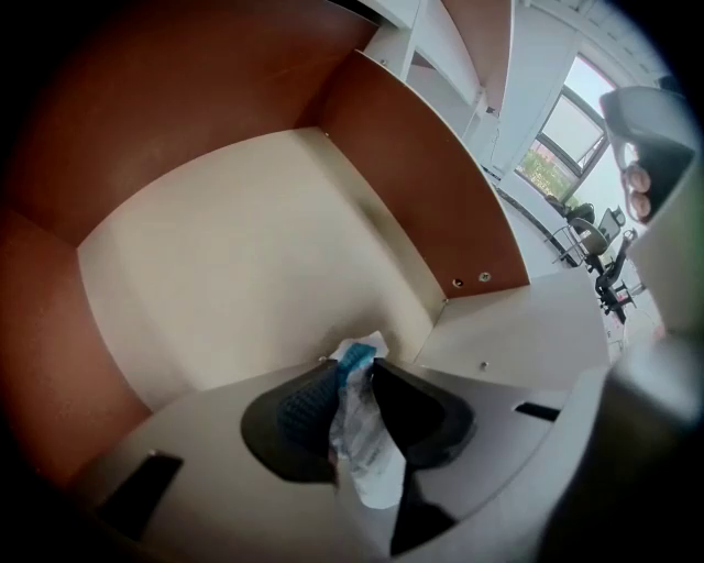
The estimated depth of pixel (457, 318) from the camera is 14.7cm.
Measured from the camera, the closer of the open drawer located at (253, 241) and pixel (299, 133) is the open drawer located at (253, 241).
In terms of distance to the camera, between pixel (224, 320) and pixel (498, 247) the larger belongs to pixel (498, 247).
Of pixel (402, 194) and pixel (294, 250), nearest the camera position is pixel (294, 250).
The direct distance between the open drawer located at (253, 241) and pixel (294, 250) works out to 2.8cm.
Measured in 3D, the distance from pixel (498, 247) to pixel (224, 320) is 20.8cm.
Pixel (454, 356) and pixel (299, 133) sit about 24.9cm from each other.
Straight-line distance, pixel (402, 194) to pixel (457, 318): 13.2cm.
